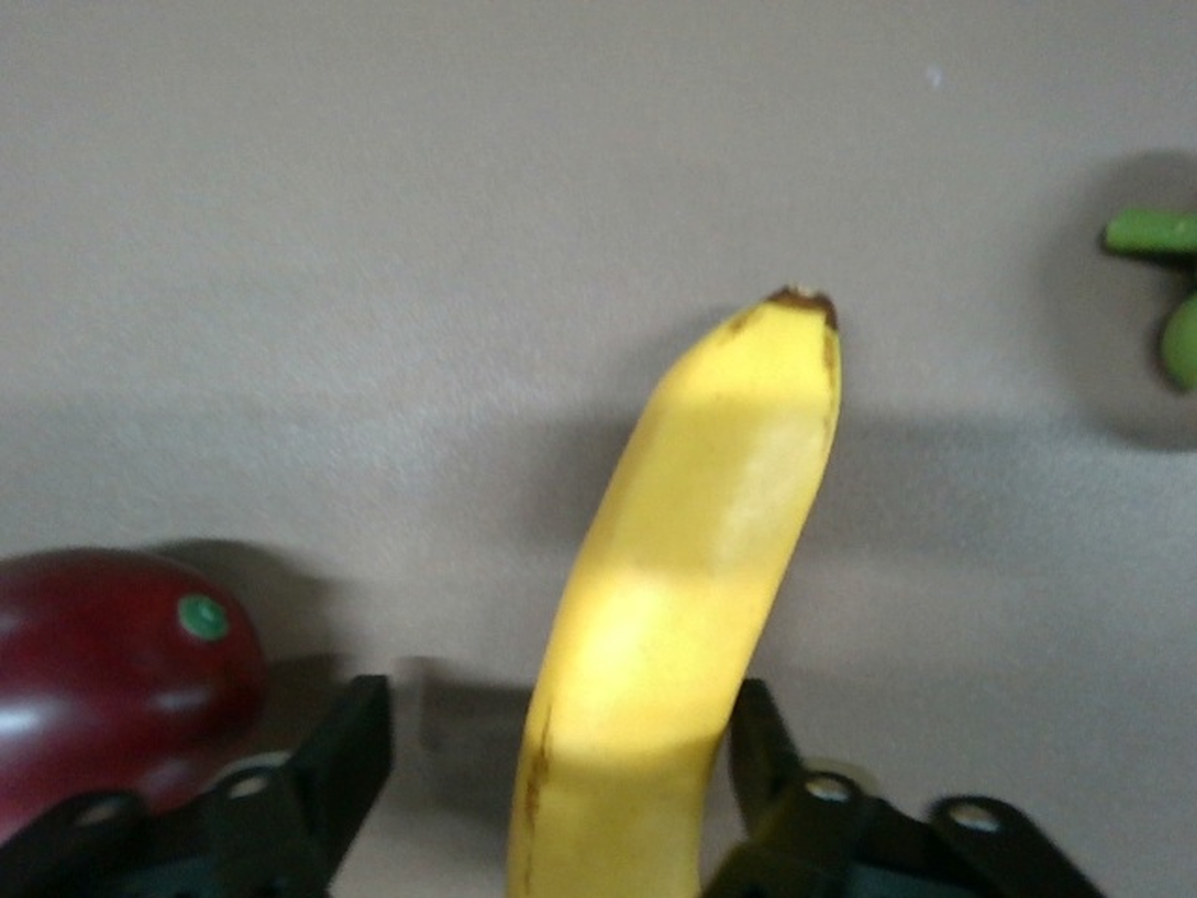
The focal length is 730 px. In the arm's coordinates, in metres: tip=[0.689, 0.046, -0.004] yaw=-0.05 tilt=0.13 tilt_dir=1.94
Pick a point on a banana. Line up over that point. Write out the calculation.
Banana: pixel (687, 547)
Where the gripper would land: (559, 731)
Offset right in the picture ≈ 0.028 m
Offset up in the picture ≈ 0.045 m
Picture right, in the arm's axes = (cos(yaw), sin(yaw)) = (cos(-0.05), sin(-0.05)) = (0.999, -0.050)
Picture up, in the arm's axes = (-sin(yaw), cos(yaw)) = (0.050, 0.999)
Move = offset right * picture right + offset up * picture up = 0.028 * (0.999, -0.050) + 0.045 * (0.050, 0.999) = (0.030, 0.044) m
Target = tip + move = (0.689, 0.046) + (0.030, 0.044) = (0.719, 0.090) m
Length of the move = sqrt(0.030^2 + 0.044^2) = 0.053 m
Lined up before the move (within 0.02 m)? 0.053 >= 0.02, so no
